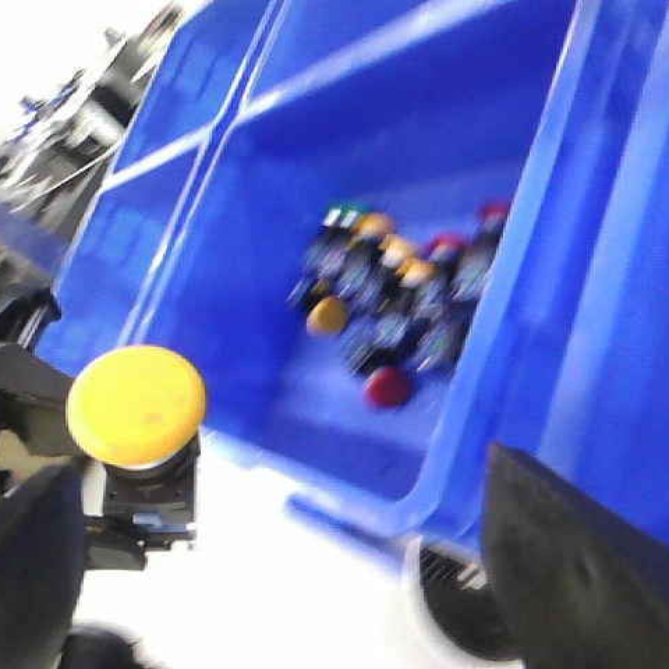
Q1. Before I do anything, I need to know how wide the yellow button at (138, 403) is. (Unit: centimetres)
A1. 3.7 centimetres

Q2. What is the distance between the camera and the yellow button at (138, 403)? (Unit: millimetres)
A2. 188 millimetres

